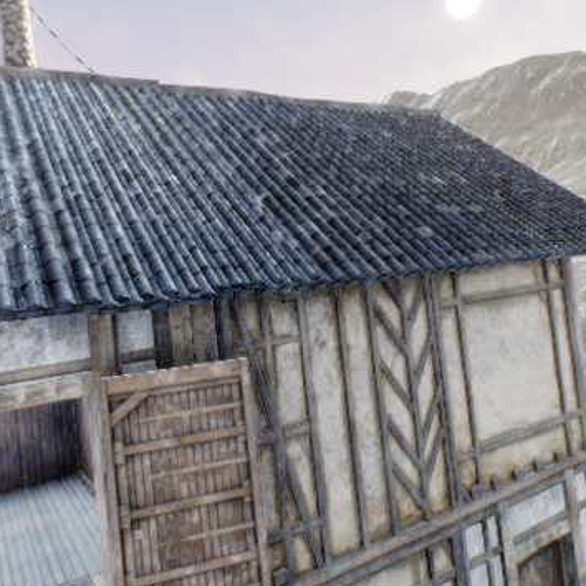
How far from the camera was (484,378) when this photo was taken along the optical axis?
6.74 m

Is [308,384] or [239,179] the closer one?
[308,384]

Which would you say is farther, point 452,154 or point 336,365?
point 452,154

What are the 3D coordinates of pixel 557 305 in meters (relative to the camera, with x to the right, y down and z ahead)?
(3.62, 0.14, 7.63)

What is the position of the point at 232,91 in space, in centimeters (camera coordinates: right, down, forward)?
(-98, -320, 811)

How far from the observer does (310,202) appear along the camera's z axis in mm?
5902

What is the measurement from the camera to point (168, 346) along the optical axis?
14.8 ft

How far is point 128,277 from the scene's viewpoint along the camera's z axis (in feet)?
12.9

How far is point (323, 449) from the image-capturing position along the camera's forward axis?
541 centimetres

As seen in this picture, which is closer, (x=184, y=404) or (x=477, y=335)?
(x=184, y=404)

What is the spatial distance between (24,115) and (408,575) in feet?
21.4

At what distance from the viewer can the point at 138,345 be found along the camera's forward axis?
4.41 m

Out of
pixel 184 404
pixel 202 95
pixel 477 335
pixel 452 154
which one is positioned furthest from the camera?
pixel 452 154

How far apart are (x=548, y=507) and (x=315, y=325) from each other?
434 cm

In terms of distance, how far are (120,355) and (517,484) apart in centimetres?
523

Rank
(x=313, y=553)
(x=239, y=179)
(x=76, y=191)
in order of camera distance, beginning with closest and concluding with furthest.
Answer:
(x=76, y=191) < (x=313, y=553) < (x=239, y=179)

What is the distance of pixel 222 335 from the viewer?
15.7 feet

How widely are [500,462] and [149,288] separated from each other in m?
5.10

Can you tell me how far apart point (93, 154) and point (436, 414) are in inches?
187

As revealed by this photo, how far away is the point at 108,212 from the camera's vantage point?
4.47m

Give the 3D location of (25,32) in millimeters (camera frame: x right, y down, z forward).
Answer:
(-5113, -4981, 9421)

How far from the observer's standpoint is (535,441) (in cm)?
723

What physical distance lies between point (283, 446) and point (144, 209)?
256 centimetres
